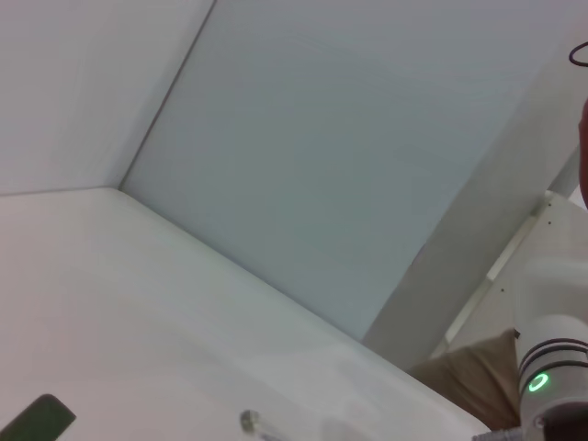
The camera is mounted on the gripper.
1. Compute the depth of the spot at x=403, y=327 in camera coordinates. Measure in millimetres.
1440 millimetres
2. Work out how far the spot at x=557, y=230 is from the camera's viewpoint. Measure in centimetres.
149.6 centimetres
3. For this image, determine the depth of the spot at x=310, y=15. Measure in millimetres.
674 millimetres
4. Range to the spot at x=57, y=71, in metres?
0.503 metres
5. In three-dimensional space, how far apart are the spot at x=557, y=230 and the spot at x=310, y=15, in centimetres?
110.3 centimetres
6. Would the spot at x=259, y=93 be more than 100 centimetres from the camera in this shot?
no
